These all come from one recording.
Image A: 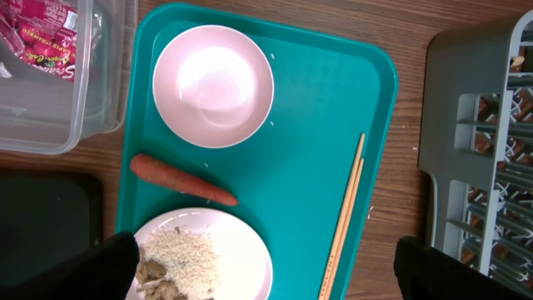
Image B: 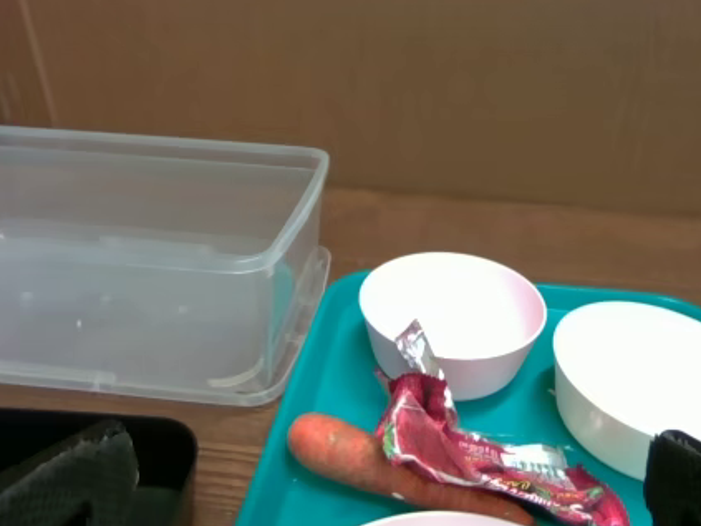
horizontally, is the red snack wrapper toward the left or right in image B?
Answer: right
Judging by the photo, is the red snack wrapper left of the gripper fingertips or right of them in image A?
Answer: left
